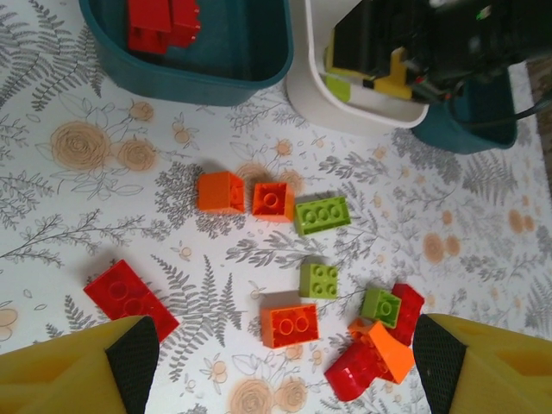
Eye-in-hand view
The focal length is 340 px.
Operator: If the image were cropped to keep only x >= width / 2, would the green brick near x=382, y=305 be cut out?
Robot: No.
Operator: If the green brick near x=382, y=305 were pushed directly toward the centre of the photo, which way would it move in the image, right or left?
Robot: Left.
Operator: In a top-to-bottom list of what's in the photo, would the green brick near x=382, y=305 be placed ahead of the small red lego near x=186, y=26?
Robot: No.
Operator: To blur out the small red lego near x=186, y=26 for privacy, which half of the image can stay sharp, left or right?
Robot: Right.
